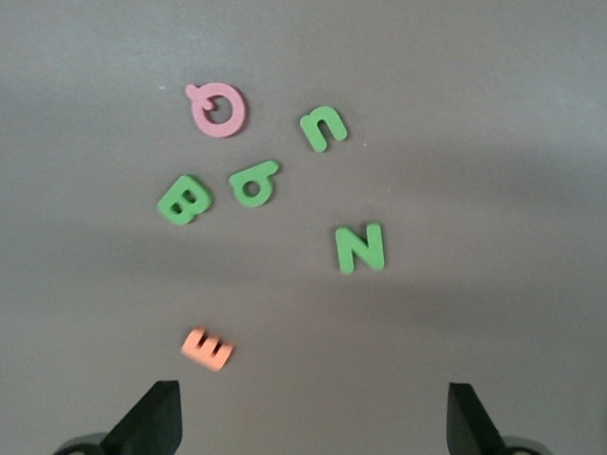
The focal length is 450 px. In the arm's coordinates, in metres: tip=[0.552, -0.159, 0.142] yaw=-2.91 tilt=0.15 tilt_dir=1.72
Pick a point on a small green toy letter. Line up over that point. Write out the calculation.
Small green toy letter: pixel (350, 246)
Going straight down, the gripper lands at: (329, 275)
Error right in the picture: about 0.015 m
Error up in the picture: about 0.022 m
Picture right, in the arm's axes = (cos(yaw), sin(yaw)) = (cos(-2.91), sin(-2.91)) = (-0.973, -0.230)
Picture up, in the arm's axes = (-sin(yaw), cos(yaw)) = (0.230, -0.973)
Move = error right * picture right + error up * picture up = 0.015 * (-0.973, -0.230) + 0.022 * (0.230, -0.973) = (-0.010, -0.025) m
Target = tip + move = (0.552, -0.159) + (-0.010, -0.025) = (0.542, -0.184) m
Length of the move = sqrt((-0.010)^2 + (-0.025)^2) = 0.027 m
Lined up to begin with (within 0.02 m)? 0.027 >= 0.02, so no
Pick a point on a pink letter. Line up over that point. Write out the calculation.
Pink letter: pixel (202, 95)
Going straight down, the gripper lands at: (329, 275)
Error right in the picture: about -0.073 m
Error up in the picture: about 0.121 m
Picture right, in the arm's axes = (cos(yaw), sin(yaw)) = (cos(-2.91), sin(-2.91)) = (-0.973, -0.230)
Picture up, in the arm's axes = (-sin(yaw), cos(yaw)) = (0.230, -0.973)
Move = error right * picture right + error up * picture up = -0.073 * (-0.973, -0.230) + 0.121 * (0.230, -0.973) = (0.099, -0.101) m
Target = tip + move = (0.552, -0.159) + (0.099, -0.101) = (0.651, -0.260) m
Length of the move = sqrt(0.099^2 + (-0.101)^2) = 0.141 m
Lined up to begin with (within 0.02 m)? 0.141 >= 0.02, so no
